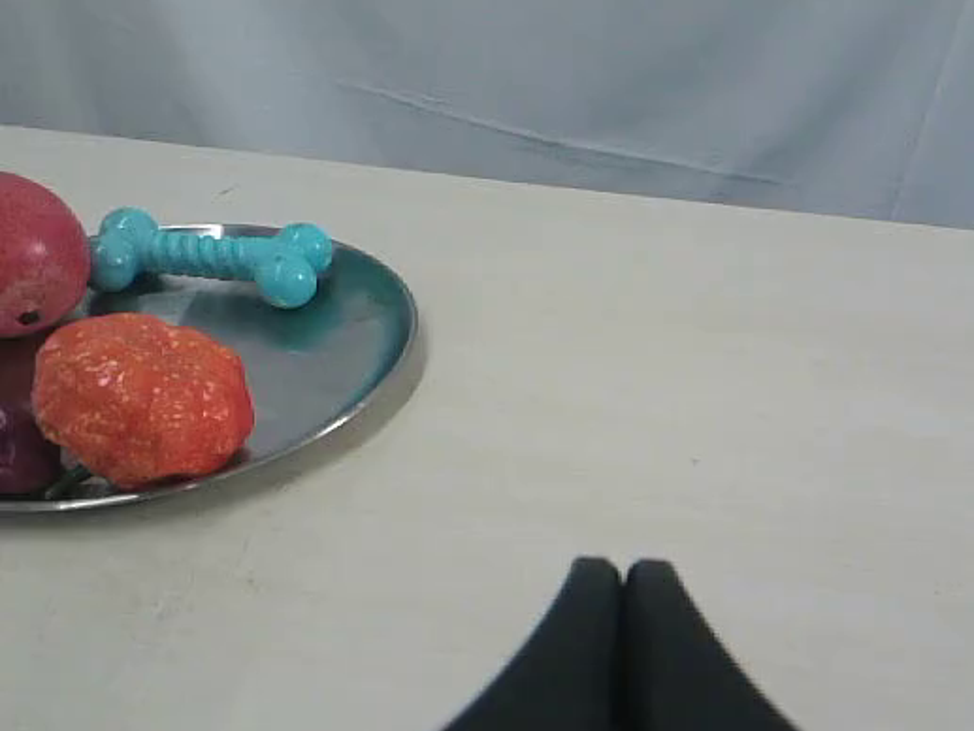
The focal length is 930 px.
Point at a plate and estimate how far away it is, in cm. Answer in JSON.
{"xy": [368, 347], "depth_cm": 47.5}
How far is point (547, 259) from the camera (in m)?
0.59
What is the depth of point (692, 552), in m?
0.37
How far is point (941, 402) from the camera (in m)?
0.47
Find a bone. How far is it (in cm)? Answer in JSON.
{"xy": [213, 257], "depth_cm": 51.3}
